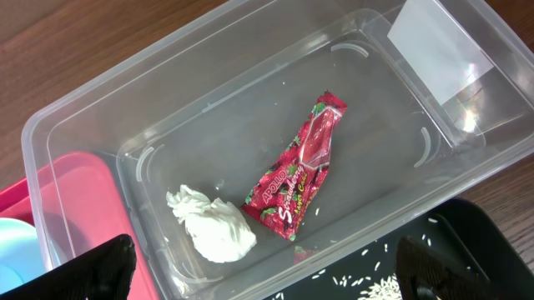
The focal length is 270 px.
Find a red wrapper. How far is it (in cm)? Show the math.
Position in the image: (280, 196)
Edges: (266, 225), (336, 97)
Apparent size = √((336 − 266)² + (225 − 97)²) = 146 px
Real size ≈ 13.3 cm
Distance = focal length × real size ÷ apparent size = 270 × 13.3 ÷ 146 = 24.6 cm
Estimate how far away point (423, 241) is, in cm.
23.0
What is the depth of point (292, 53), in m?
0.284
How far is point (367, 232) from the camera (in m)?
0.149
